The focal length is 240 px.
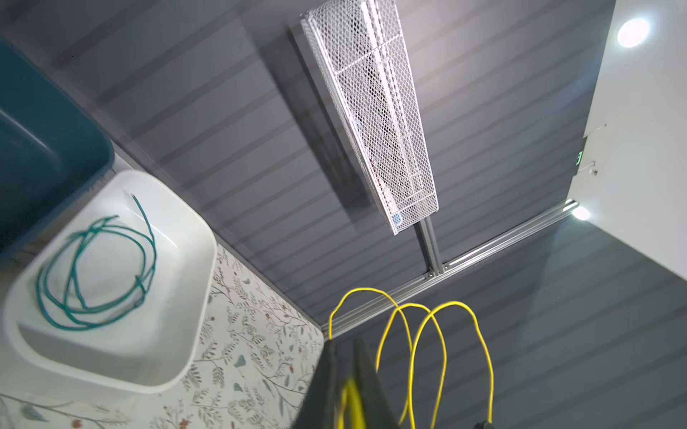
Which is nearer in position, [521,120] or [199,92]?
[199,92]

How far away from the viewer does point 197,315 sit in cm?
31.2

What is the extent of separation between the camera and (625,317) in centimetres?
58.4

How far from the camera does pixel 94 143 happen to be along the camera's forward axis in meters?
0.29

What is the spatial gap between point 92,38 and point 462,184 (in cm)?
76.6

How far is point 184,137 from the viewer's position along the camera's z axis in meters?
0.44

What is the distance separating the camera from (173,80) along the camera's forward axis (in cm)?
39.0

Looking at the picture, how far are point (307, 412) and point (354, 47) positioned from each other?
1.146ft

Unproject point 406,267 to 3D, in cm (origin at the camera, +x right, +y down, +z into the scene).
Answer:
(20.9, 16.7, 80.9)

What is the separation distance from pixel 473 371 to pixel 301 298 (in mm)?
519

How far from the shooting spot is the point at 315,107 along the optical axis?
1.521 ft

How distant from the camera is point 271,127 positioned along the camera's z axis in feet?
1.52

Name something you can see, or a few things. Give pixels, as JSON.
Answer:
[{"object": "dark green cable", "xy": [152, 241]}]

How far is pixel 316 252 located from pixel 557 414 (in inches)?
25.55

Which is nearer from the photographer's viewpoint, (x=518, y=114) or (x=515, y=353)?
(x=518, y=114)

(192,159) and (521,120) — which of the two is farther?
(521,120)

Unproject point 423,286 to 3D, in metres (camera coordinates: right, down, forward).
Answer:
(0.274, 0.232, 0.836)

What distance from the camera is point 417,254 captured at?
2.571 ft
